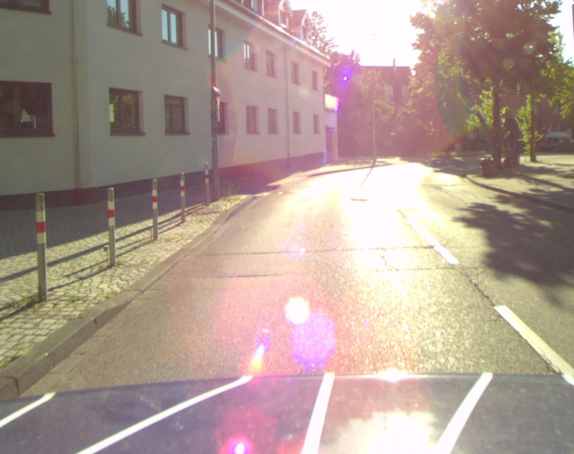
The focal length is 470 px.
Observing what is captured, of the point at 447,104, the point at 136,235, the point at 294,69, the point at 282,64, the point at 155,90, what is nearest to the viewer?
the point at 136,235

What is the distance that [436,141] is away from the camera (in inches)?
1650

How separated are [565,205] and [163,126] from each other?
11388 millimetres

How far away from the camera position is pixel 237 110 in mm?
18972

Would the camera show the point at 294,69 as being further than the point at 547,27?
Yes

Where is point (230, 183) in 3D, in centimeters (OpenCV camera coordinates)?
(-206, -171, 1814)

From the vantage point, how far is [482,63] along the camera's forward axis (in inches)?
690

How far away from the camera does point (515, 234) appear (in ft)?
26.4

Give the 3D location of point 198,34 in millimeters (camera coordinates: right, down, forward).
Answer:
(-3072, -6775, 15894)

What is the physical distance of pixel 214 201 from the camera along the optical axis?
39.2ft

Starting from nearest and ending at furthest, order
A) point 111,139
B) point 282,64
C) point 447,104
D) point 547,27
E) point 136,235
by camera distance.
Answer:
1. point 136,235
2. point 111,139
3. point 547,27
4. point 282,64
5. point 447,104

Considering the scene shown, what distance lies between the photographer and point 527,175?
1848 cm

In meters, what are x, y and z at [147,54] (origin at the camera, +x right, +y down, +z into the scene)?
(-4.04, -5.07, 13.44)

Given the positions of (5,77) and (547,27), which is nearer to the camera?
(5,77)

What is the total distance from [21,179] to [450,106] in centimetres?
3443

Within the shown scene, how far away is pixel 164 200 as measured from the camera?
43.9ft

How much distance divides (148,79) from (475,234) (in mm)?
10185

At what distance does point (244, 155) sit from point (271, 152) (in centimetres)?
305

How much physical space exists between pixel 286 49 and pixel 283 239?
1865 cm

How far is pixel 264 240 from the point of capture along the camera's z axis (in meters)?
8.16

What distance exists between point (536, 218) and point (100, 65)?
11.0 m

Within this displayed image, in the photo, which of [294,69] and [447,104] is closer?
[294,69]

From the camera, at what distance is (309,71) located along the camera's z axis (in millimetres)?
28040
